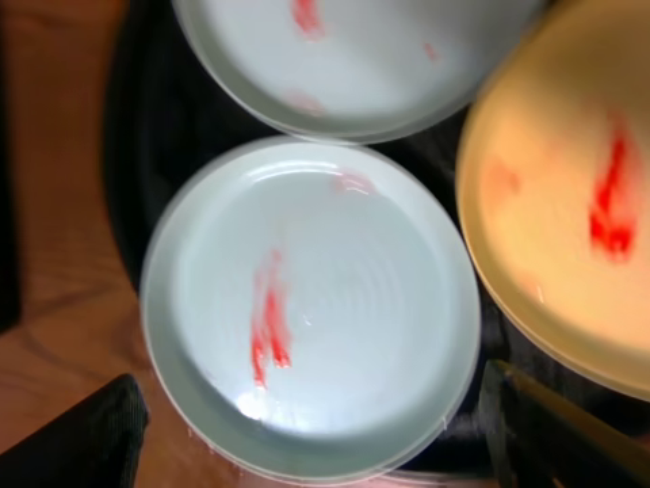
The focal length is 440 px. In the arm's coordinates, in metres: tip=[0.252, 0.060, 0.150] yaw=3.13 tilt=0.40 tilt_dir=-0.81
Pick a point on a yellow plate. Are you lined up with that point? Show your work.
Yellow plate: at (603, 204)
Spot straight below the gripper: (381, 266)
Error right in the picture ≈ 0.106 m
Error up in the picture ≈ 0.037 m
Picture right, in the arm's axes = (cos(yaw), sin(yaw)) = (cos(3.13), sin(3.13)) = (-1.000, 0.012)
Picture up, in the arm's axes = (-sin(yaw), cos(yaw)) = (-0.012, -1.000)
Move = error right * picture right + error up * picture up = 0.106 * (-1.000, 0.012) + 0.037 * (-0.012, -1.000) = (-0.106, -0.036) m
Target = tip + move = (0.252, 0.060) + (-0.106, -0.036) = (0.146, 0.024) m
Length of the move = sqrt((-0.106)^2 + (-0.036)^2) = 0.112 m
Lined up (within 0.02 m)? 0.112 >= 0.02, so no
